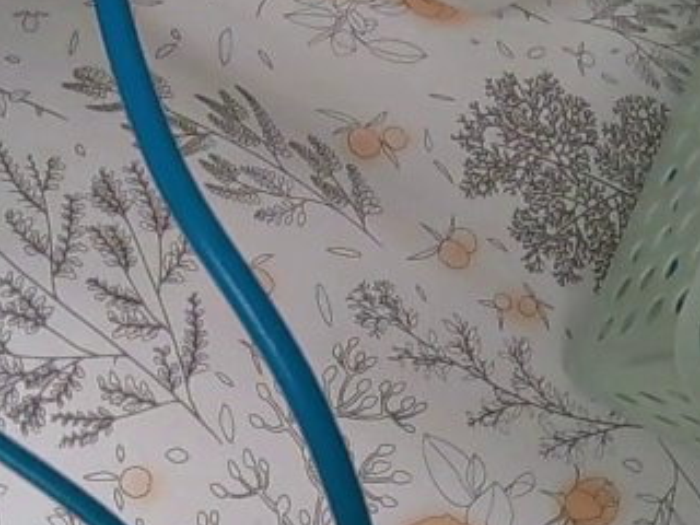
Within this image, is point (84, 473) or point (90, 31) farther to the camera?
point (90, 31)

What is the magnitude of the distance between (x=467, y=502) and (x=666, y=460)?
0.237 ft

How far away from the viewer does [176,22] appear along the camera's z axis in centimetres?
28.1

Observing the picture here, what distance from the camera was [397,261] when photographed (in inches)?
11.01

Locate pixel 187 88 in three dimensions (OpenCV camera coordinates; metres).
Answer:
(-0.053, -0.056, 0.277)

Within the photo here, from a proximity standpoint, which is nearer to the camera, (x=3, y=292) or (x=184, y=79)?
(x=3, y=292)

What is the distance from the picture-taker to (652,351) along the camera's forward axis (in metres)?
0.222

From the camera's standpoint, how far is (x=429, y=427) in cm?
27.0

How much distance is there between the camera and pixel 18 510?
9.39 inches

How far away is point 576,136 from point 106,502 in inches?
7.81

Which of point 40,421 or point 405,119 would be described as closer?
point 40,421

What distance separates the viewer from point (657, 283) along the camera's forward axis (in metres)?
0.246

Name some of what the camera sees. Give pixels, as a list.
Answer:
- blue cable [219,267]

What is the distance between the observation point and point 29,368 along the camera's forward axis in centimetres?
24.7

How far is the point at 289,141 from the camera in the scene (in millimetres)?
281

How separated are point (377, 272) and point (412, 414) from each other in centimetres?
4.7

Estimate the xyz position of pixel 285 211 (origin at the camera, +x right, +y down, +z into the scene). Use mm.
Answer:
(-21, -16, 275)

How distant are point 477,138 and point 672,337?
0.369ft
